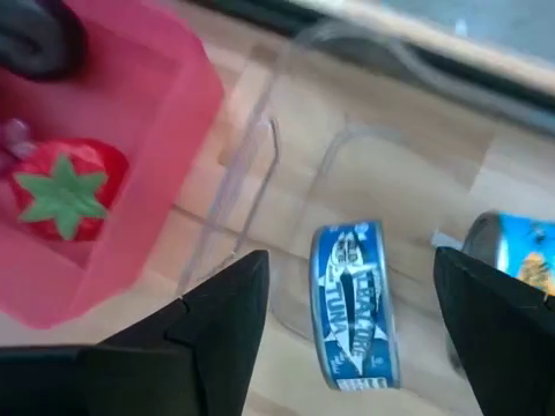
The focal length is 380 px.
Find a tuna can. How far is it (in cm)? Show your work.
Location: (350, 294)
Edges: (341, 225), (362, 390)
Size in pixels = √((362 − 341)² + (390 − 225)²) = 166 px
Actual size ≈ 7.6 cm
Depth = focal length × actual size / size in pixels = 380 × 7.6 / 166 = 17.4 cm
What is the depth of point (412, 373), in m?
0.238
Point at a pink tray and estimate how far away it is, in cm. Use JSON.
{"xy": [139, 103], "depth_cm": 26.4}
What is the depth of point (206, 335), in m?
0.062
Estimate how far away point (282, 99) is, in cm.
25.7
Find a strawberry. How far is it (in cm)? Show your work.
Location: (67, 178)
Edges: (41, 234), (84, 139)
Size in pixels = √((84 − 41)² + (234 − 139)²) = 104 px
Actual size ≈ 6.0 cm
Depth = focal length × actual size / size in pixels = 380 × 6.0 / 104 = 21.9 cm
